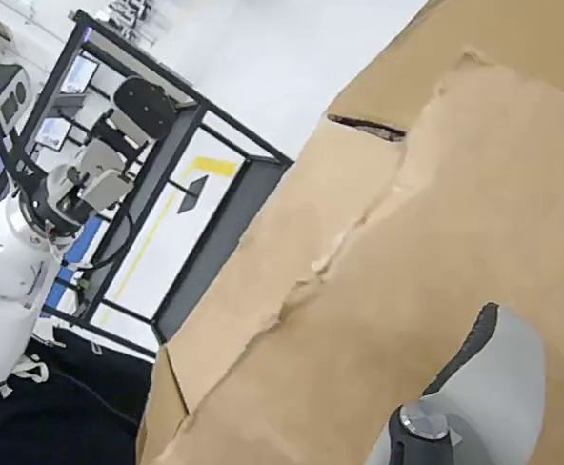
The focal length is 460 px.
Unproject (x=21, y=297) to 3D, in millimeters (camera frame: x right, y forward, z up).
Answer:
(-288, 465, -72)

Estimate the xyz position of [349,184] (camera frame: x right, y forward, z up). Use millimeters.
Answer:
(40, 305, 29)

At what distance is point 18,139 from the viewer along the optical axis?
1.328ft

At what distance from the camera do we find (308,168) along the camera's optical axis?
36.3 cm

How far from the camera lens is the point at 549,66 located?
0.741 ft

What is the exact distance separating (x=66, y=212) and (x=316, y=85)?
2.159 m

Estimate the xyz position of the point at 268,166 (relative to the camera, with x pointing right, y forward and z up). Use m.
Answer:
(-0.059, 1.559, 0.209)

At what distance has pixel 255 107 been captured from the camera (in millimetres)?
2937

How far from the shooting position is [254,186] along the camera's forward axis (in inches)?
61.09

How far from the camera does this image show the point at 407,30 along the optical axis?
0.338m

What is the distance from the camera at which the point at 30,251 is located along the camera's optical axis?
1.434 feet

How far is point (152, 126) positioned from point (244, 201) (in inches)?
44.43

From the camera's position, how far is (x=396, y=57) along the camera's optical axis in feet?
1.074

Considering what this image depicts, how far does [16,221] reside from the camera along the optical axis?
42.6 cm
